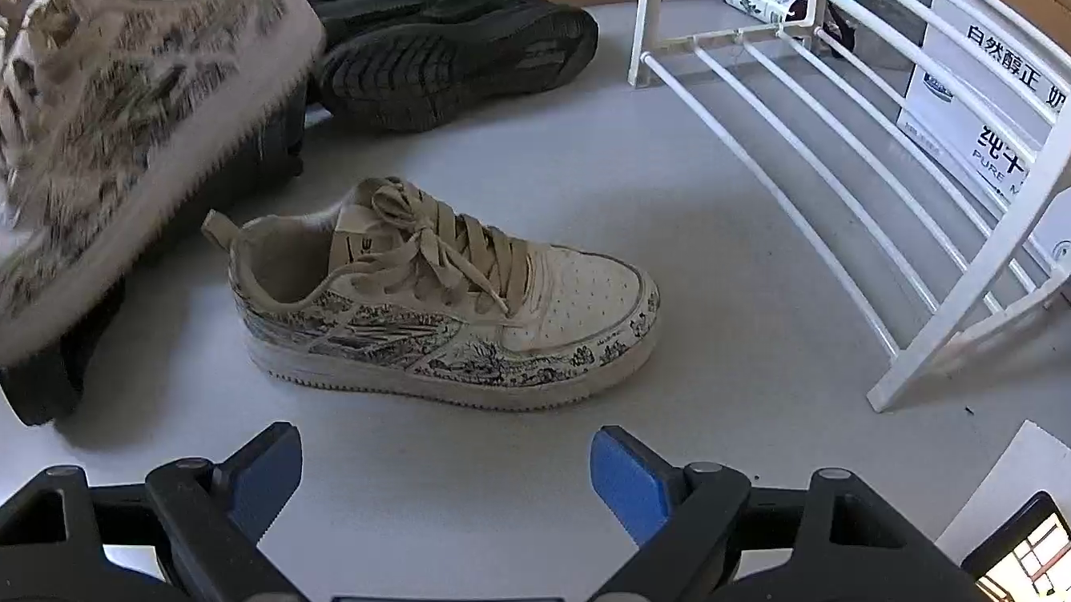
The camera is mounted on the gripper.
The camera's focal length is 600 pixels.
(1) If the two objects were actually the same size, which would look smaller in the image, the marble-print sneaker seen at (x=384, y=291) or the chunky black shoe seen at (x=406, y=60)?
Solution: the chunky black shoe
(2) If pixels are streamed from the bottom row upward, does the marble-print sneaker arrive after the chunky black shoe?
Solution: no
